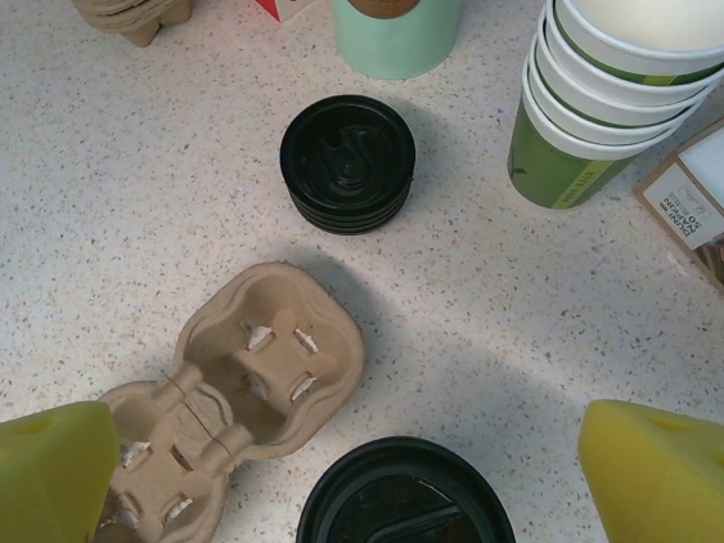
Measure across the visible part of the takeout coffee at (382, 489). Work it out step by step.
Actual size ≈ 7.4 cm
Edge pixels: (313, 489), (493, 489)
Size in pixels = 493 - 313 = 180 px
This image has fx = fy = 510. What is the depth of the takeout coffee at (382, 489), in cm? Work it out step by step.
Depth = focal length × actual size / size in pixels = 510 × 7.4 / 180 = 21.0 cm
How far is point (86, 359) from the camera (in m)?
0.35
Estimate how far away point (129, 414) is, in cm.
31.0
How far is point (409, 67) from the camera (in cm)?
40.8
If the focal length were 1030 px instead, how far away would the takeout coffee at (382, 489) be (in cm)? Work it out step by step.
Depth = focal length × actual size / size in pixels = 1030 × 7.4 / 180 = 42.3 cm
